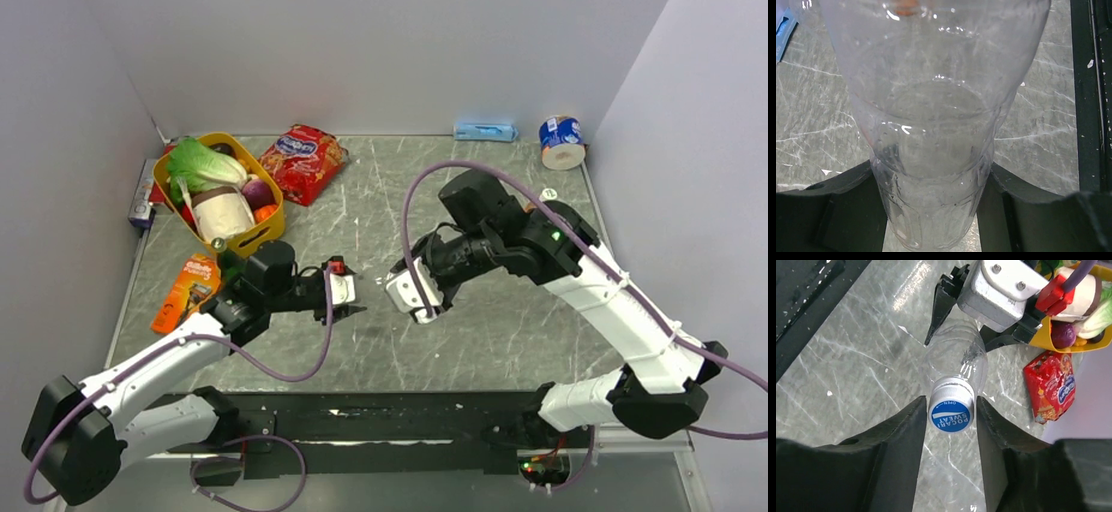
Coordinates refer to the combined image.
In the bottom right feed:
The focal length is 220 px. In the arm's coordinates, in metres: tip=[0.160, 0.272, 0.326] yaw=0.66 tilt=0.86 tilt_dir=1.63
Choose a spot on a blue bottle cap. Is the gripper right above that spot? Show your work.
Blue bottle cap: at (951, 412)
Going straight down, the gripper lands at: (950, 401)
Gap right in the image ≈ -0.004 m
Gap up in the image ≈ -0.003 m
Image right, in the arm's axes = (cos(yaw), sin(yaw)) = (cos(0.66), sin(0.66)) = (0.790, 0.613)
Image up, in the arm's axes = (-sin(yaw), cos(yaw)) = (-0.613, 0.790)
Move = gap right × image right + gap up × image up = -0.004 × (0.790, 0.613) + (-0.003) × (-0.613, 0.790) = (-0.001, -0.005) m
Target = tip + move = (0.160, 0.272) + (-0.001, -0.005) = (0.159, 0.267) m
Distance to move = √((-0.001)² + (-0.005)²) = 0.005 m
Lined up (within 0.02 m)? 0.005 < 0.02, so yes
